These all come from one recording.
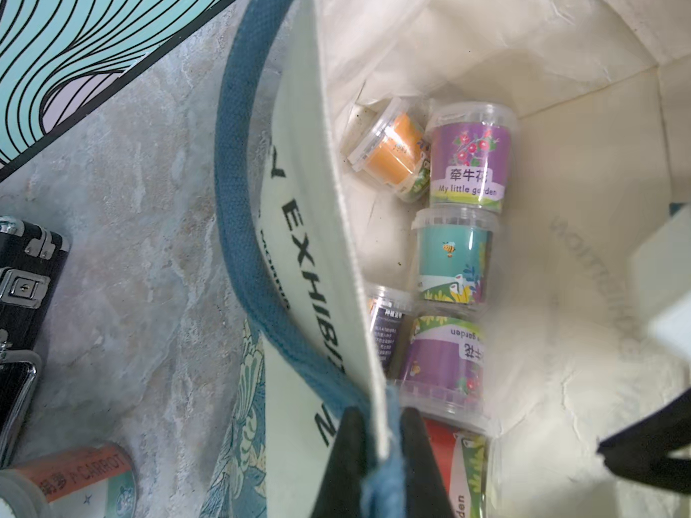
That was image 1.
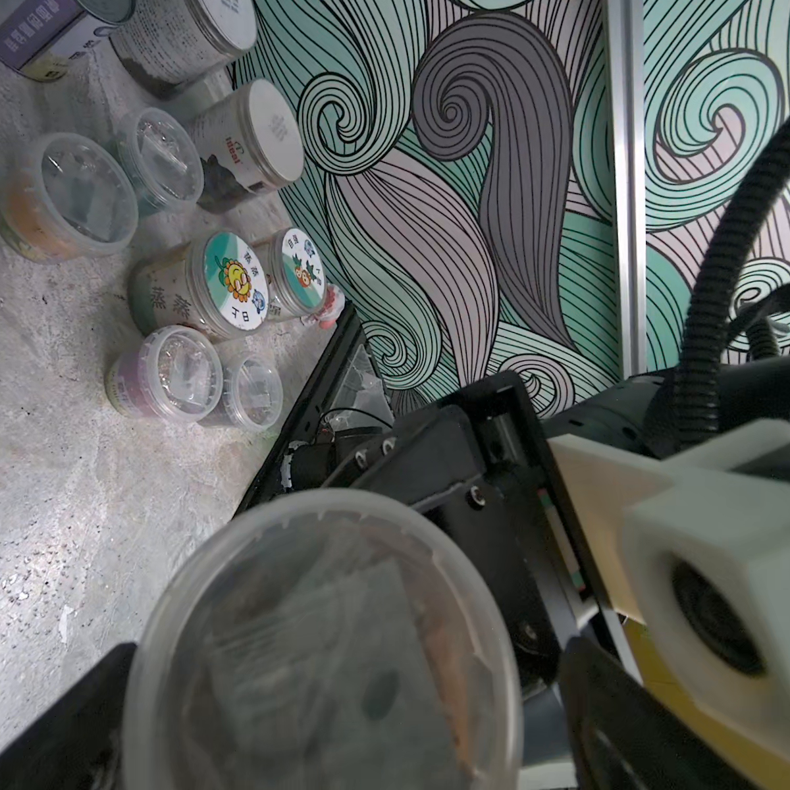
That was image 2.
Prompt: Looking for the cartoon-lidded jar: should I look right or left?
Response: left

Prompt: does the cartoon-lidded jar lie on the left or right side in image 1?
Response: right

